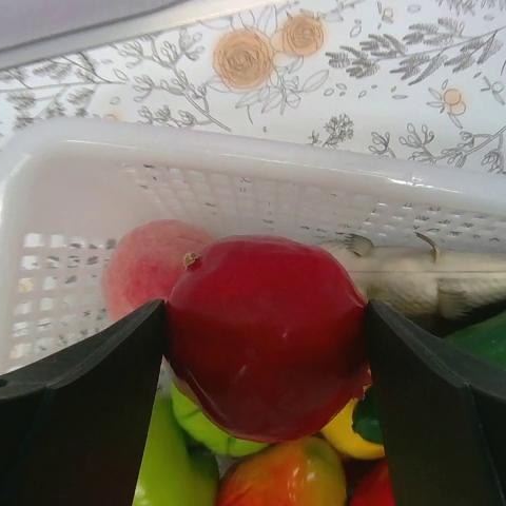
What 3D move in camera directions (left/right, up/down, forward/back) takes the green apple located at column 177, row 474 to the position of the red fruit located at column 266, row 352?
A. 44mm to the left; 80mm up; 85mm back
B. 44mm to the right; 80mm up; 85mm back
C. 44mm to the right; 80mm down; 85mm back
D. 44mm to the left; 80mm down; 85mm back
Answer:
B. 44mm to the right; 80mm up; 85mm back
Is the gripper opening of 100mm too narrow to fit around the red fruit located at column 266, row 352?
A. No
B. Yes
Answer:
A. No
